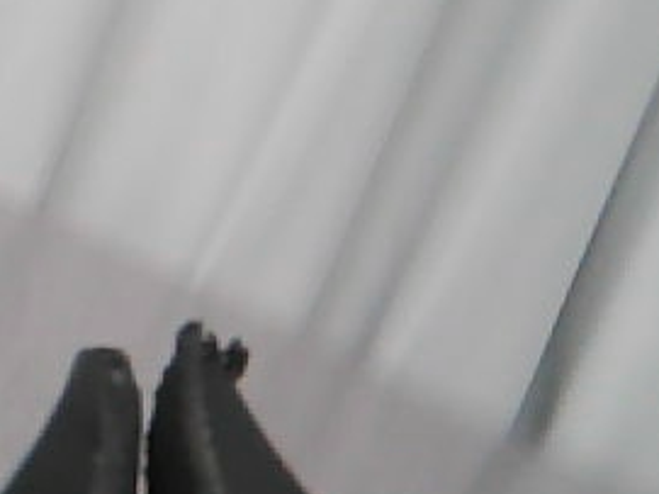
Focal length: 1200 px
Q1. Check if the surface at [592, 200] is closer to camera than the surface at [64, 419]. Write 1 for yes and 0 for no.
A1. 0

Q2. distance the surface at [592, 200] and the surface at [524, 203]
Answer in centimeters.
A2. 5.0

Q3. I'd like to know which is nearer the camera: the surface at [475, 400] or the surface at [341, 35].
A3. surface at [341, 35]

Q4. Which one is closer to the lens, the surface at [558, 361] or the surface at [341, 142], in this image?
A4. surface at [341, 142]

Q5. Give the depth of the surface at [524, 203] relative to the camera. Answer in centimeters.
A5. 66.6

